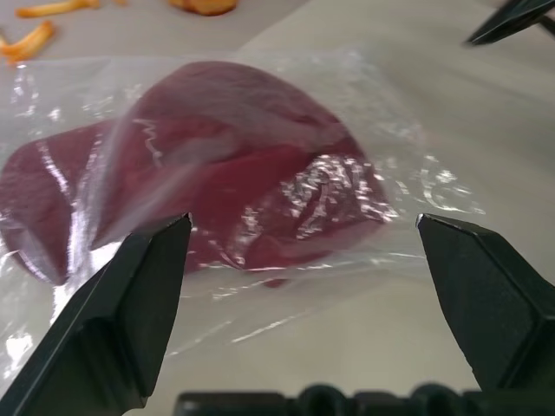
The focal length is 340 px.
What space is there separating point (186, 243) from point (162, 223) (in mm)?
12

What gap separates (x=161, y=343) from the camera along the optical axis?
0.076 metres

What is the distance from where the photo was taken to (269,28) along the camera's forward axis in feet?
1.179

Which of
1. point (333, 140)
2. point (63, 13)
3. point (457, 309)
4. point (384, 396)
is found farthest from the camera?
point (63, 13)

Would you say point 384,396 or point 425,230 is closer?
point 384,396

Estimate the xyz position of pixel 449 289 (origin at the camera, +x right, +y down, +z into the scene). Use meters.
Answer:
(0.044, 0.021, 0.086)

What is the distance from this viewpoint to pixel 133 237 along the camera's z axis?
7.6 centimetres

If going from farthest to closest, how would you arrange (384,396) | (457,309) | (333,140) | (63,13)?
(63,13) > (333,140) > (457,309) > (384,396)

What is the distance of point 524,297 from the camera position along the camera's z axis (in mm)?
62

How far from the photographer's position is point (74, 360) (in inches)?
2.21

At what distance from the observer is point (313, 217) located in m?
0.212

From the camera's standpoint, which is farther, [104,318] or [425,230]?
[425,230]

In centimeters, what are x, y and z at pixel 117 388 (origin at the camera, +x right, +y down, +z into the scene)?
(-3.0, 3.4, 6.4)

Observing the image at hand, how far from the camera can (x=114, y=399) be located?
6.3 cm

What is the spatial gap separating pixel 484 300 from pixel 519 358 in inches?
0.50

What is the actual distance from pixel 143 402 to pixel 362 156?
0.201 metres

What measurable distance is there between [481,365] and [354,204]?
0.507ft

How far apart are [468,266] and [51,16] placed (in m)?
0.437

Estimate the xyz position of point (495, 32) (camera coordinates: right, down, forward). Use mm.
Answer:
(114, -92, 174)

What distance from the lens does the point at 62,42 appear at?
0.320 meters

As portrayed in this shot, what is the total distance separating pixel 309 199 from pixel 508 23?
140mm

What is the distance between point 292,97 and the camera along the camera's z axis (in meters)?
0.232
